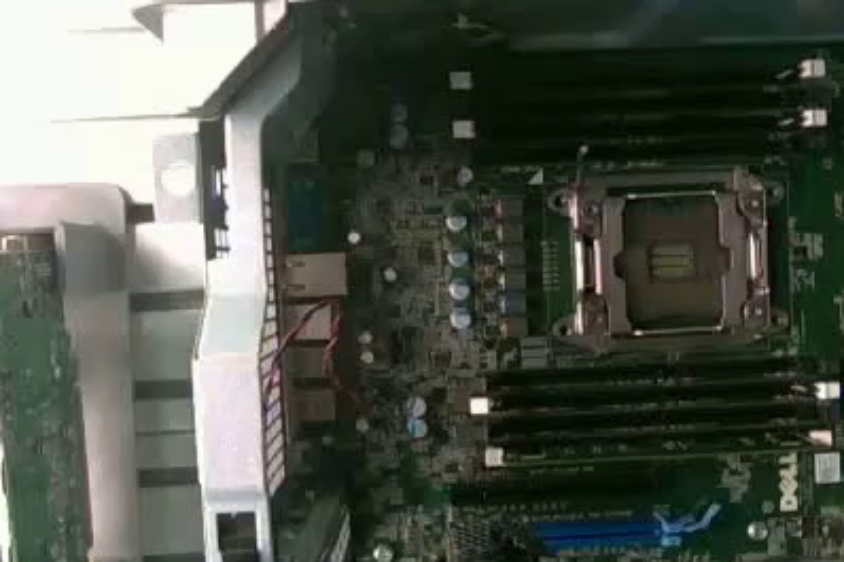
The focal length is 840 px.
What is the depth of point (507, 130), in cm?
35.6
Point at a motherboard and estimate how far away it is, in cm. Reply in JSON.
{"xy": [635, 317], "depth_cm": 36.0}
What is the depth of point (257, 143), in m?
0.222
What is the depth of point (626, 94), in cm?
35.8
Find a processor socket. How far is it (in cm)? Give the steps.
Pixel: (673, 247)
Edges: (574, 265), (765, 257)
Span in the image = √((765 − 574)² + (265 − 257)²) = 191 px
True span ≈ 8.3 cm
Distance from the camera = focal length × true span ÷ span in the image = 840 × 8.3 ÷ 191 = 36.5 cm
